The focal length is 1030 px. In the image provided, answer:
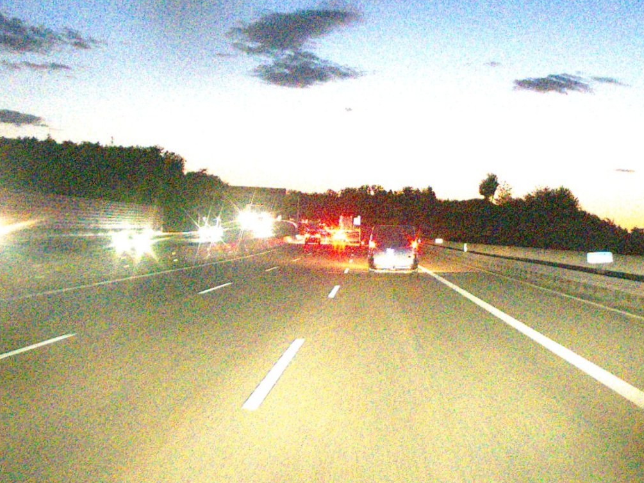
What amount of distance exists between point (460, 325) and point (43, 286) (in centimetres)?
1501

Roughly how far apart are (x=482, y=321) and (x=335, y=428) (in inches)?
459

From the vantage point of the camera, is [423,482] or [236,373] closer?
[423,482]

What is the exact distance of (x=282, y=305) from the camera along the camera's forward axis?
2366 cm

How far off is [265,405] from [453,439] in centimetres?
209

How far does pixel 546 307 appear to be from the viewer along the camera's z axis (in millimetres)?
23780

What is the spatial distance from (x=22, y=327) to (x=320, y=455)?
35.0 feet

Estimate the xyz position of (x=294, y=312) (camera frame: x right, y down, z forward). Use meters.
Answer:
(-0.56, 1.39, 21.49)

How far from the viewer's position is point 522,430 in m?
8.36

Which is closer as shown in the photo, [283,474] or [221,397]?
[283,474]

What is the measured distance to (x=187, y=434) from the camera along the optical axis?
27.0ft

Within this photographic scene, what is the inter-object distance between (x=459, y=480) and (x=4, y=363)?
7.36 meters

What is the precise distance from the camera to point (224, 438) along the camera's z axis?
8.06 meters

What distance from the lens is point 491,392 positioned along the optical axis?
1047 centimetres

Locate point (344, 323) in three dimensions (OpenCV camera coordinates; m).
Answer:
(0.42, 1.42, 18.87)

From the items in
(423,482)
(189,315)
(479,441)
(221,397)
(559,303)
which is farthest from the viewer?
(559,303)

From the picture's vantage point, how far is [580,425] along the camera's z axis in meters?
8.59

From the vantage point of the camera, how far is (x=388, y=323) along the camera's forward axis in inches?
743

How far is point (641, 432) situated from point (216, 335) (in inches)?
350

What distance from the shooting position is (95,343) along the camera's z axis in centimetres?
1491

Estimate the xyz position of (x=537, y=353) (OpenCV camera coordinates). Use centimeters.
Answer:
(302, 149, 1431)

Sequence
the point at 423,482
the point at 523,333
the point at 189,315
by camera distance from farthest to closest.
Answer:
the point at 189,315
the point at 523,333
the point at 423,482

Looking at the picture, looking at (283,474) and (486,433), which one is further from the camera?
(486,433)
